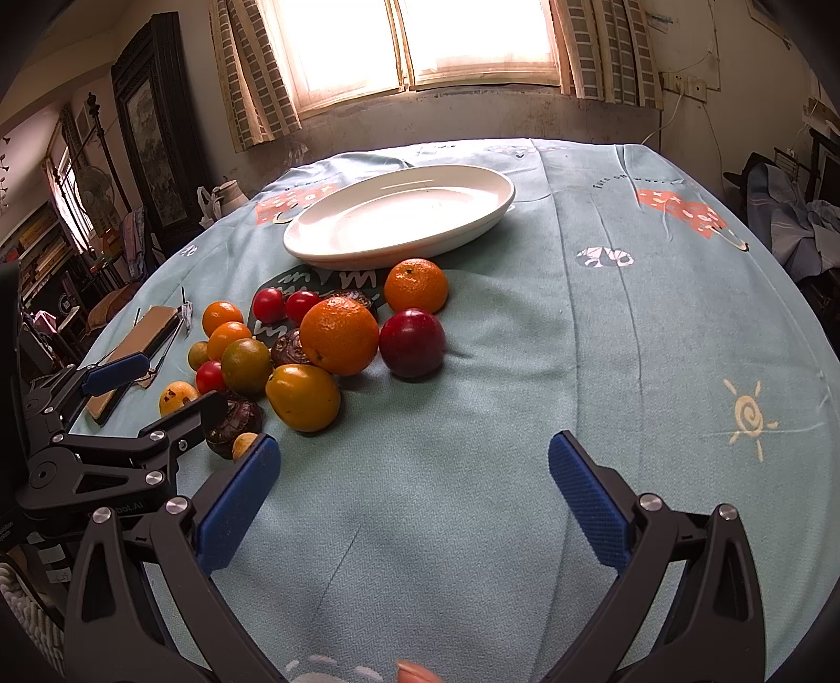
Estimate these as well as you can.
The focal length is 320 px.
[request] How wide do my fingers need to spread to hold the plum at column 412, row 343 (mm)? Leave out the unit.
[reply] 38
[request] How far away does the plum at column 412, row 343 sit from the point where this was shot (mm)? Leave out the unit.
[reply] 175
